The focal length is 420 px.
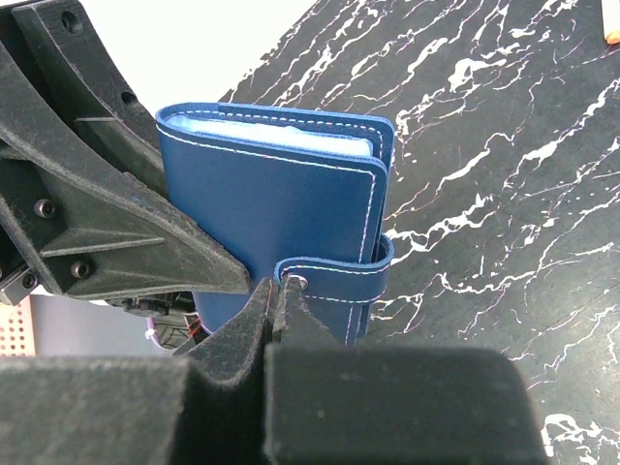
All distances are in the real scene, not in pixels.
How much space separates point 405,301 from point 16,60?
35.5cm

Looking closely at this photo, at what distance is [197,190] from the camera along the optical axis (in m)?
0.138

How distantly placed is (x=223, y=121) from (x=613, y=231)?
0.348 metres

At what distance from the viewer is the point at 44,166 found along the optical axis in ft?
0.426

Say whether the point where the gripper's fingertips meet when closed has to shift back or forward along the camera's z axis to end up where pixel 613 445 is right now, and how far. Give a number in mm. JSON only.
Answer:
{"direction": "forward", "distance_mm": 156}

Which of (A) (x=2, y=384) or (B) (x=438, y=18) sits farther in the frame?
(B) (x=438, y=18)

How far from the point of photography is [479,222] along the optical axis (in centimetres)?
39.7

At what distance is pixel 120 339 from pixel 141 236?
52.7cm

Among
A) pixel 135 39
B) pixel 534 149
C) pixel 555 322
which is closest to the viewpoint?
pixel 555 322

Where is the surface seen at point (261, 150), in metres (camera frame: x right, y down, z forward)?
(-0.014, -0.024, 0.122)

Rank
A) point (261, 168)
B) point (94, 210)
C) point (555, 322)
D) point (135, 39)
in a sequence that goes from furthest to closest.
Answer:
point (135, 39) > point (555, 322) > point (94, 210) > point (261, 168)

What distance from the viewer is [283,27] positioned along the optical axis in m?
0.612

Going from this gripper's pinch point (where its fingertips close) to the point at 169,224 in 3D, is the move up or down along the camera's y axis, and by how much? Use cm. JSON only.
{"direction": "up", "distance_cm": 2.2}

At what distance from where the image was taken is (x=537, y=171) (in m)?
0.385

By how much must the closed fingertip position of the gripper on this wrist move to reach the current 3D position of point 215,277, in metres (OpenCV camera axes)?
(-0.023, -0.003, 0.002)

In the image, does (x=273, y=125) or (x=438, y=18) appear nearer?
(x=273, y=125)

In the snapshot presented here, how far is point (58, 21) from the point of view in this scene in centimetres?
14.5

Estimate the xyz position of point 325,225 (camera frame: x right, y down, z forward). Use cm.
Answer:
(0.5, -0.2, 13.2)

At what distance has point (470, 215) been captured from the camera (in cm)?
40.3

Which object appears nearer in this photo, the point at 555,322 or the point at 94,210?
the point at 94,210

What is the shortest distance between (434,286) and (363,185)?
0.306 m

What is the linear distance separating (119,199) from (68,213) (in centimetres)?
2.8

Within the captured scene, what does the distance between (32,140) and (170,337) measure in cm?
47.2

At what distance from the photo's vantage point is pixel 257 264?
0.149 meters

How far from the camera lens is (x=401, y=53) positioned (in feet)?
1.623

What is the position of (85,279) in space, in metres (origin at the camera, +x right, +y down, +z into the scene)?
(-0.089, 0.019, 0.164)

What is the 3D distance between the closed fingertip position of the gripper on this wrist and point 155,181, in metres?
0.064
